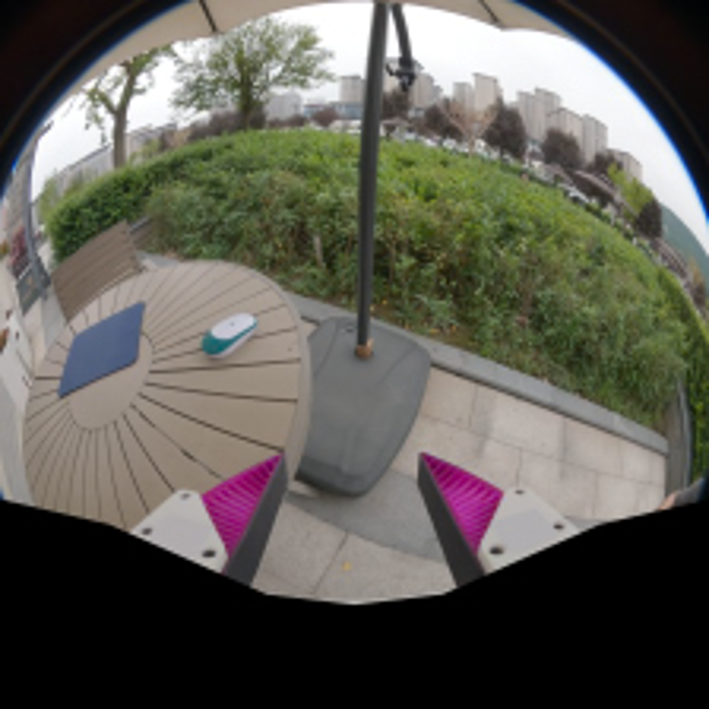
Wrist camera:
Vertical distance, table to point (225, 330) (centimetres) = 2.5
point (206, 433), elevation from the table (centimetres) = 0.0
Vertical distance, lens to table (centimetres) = 30.0
